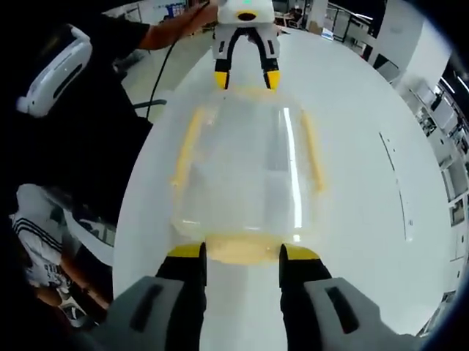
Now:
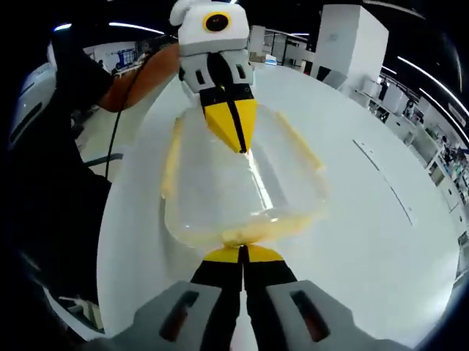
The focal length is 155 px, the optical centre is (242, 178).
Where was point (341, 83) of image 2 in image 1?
[395, 77]
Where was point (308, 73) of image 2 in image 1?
[366, 57]
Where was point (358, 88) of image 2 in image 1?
[413, 89]
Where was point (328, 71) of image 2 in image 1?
[385, 61]
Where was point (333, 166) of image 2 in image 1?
[346, 148]
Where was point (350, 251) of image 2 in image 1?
[328, 226]
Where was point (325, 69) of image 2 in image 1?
[383, 58]
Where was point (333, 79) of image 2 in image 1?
[388, 71]
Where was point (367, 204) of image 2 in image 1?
[365, 194]
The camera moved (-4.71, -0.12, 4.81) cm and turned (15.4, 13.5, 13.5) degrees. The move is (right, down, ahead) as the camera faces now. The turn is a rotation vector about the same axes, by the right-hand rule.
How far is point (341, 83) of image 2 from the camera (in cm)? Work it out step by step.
Match in image 1: (395, 77)
Lens distortion: too large to triangulate
Estimated depth ~ 116.2 cm
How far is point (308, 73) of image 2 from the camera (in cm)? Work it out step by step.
Match in image 1: (366, 57)
Lens distortion: too large to triangulate
Estimated depth ~ 286.9 cm
